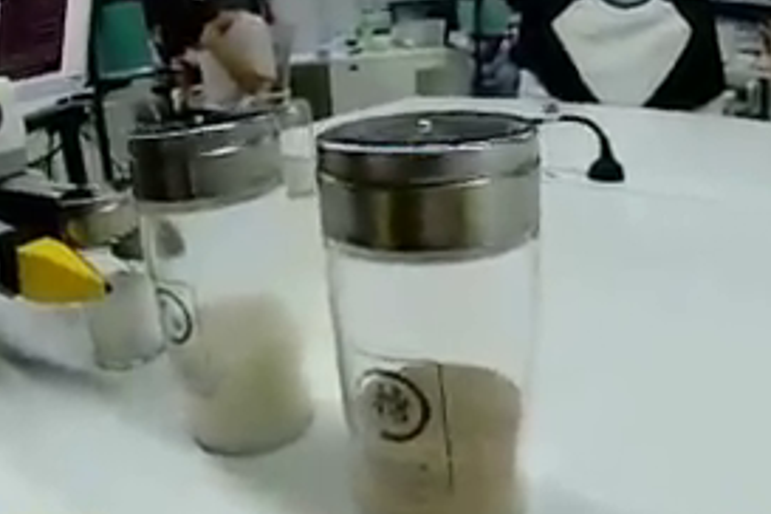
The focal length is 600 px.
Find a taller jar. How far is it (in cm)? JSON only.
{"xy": [430, 331], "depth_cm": 13.1}
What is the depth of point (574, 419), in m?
0.22
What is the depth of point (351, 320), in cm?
13.9
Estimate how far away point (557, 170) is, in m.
0.57
